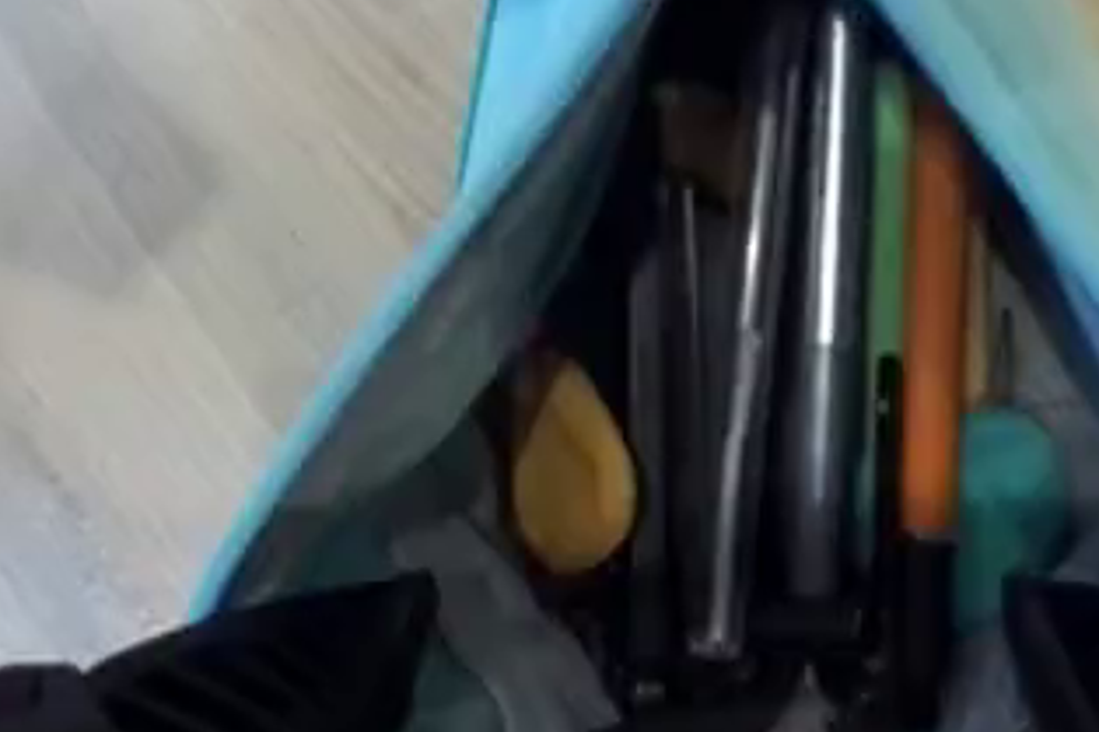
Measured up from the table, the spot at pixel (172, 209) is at 0 inches.
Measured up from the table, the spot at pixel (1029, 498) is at 1 inch.
